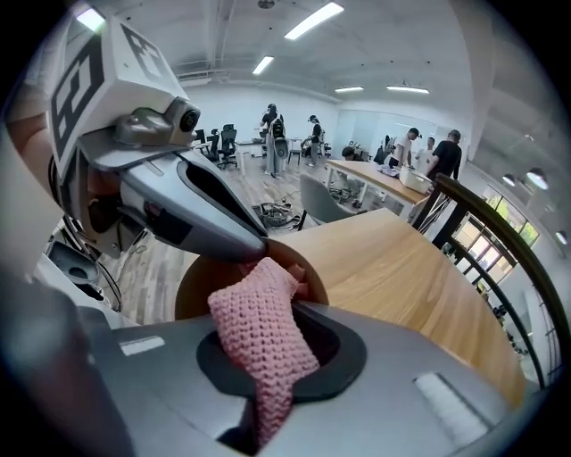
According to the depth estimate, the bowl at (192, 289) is 10.1 centimetres from the camera.
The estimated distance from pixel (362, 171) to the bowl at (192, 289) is 147.1 centimetres.
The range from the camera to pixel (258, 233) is 10.6 centimetres.
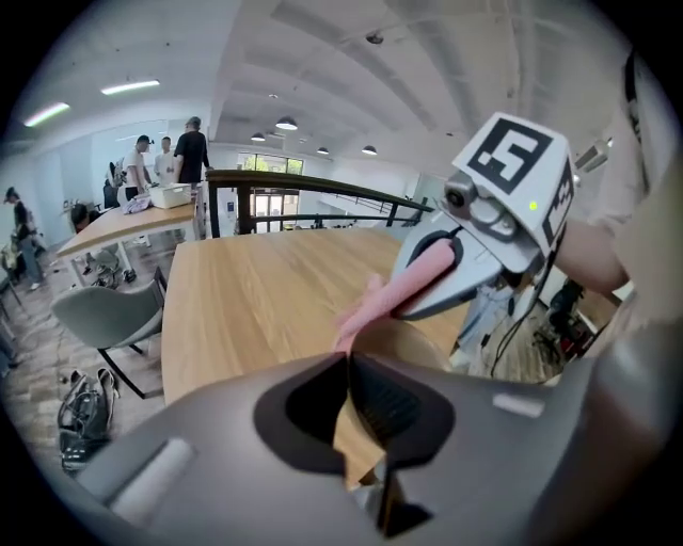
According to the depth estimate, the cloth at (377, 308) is 13.4 centimetres from the camera.
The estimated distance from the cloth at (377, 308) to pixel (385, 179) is 709.6 centimetres.
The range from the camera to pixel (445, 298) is 11.9 centimetres.
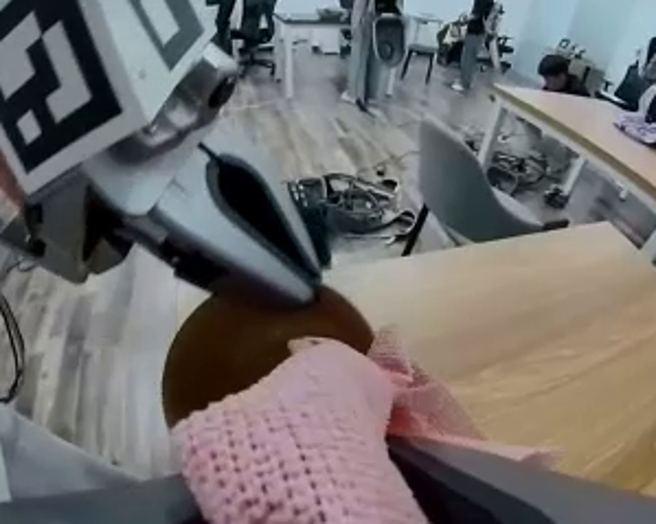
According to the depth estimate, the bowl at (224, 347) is 19.3 centimetres from the camera.
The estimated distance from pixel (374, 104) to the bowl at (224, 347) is 354.1 centimetres.
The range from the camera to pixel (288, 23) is 286.8 centimetres.
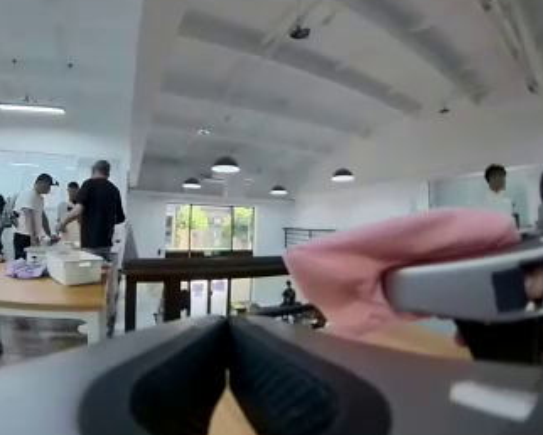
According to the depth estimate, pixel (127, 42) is 286.7 centimetres from the camera.
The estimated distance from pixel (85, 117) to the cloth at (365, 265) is 582.7 centimetres.
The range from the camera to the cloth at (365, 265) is 14.7 centimetres.
